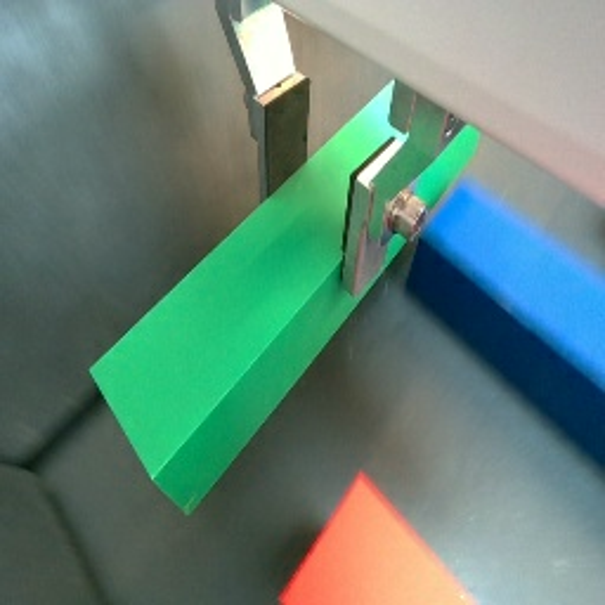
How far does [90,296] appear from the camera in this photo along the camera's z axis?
0.558ft

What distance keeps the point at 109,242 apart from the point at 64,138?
39 mm

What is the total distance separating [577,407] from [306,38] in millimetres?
206

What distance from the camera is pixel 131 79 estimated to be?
0.584 ft

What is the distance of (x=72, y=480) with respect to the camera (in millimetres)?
161

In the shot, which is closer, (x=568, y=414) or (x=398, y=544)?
(x=398, y=544)

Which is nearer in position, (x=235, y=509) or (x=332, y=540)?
(x=332, y=540)

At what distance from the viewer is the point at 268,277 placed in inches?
5.44

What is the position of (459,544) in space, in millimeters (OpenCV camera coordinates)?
(67, 73, 149)

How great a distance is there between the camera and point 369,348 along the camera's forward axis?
0.19 metres

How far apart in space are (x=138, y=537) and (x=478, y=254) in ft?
0.57

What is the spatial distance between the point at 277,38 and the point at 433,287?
113mm

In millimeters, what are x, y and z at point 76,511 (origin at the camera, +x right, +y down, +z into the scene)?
(-93, 66, 155)

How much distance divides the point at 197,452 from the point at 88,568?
71mm

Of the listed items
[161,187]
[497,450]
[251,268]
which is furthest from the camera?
[161,187]

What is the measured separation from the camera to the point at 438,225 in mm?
174

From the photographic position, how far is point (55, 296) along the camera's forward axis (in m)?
0.16

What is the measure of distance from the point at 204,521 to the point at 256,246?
0.09 metres

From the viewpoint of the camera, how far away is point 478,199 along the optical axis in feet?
0.60

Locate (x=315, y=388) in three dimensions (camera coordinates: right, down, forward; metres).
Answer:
(0.010, 0.030, 0.179)

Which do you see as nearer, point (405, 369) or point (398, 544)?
point (398, 544)

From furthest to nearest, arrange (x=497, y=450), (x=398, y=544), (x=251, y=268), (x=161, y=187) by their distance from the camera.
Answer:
1. (x=161, y=187)
2. (x=497, y=450)
3. (x=251, y=268)
4. (x=398, y=544)

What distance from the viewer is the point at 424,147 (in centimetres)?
10.9
